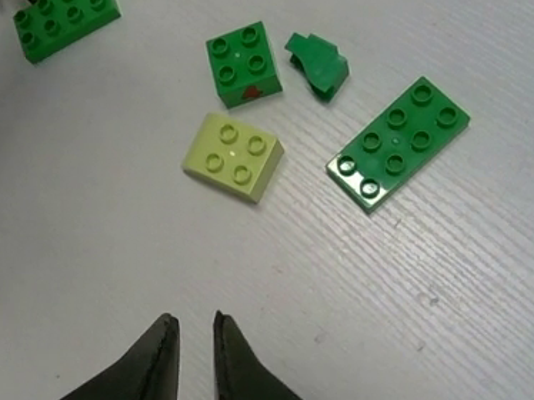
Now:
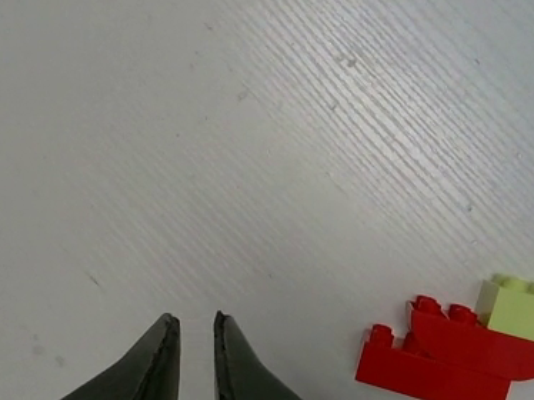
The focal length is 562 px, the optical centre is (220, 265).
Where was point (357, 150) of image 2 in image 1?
[453, 394]
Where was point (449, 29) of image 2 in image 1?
out of view
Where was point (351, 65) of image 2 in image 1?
[434, 304]
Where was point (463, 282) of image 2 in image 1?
out of view
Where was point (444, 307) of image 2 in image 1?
out of view
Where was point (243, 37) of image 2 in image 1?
[315, 279]
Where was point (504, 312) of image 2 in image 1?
out of view
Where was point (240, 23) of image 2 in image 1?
[311, 265]
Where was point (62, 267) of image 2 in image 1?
out of view
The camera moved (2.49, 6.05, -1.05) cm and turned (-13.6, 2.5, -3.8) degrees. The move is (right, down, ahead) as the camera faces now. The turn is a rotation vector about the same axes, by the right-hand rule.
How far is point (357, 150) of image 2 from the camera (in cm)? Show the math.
Match in image 1: (453, 394)
Lens distortion: small
Corrected for the turn = (453, 394) rotated by (13.6, -2.5, 3.8) degrees = (414, 271)
Disparity in y = 271 − 150 = 121 px
Pixels from centre = 271 − 265 = 6 px
Depth = (focal length × move down − pixels from centre × move ahead) / disparity = (562 × 6.05 − 6 × (-1.05)) / 121 = (3400.1 − (-6.3)) / 121 = 3406.4 / 121 = 28.2 cm
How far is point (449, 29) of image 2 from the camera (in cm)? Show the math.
Match in image 1: out of view, so can't triangulate
Estimated depth ≈ 26.3 cm
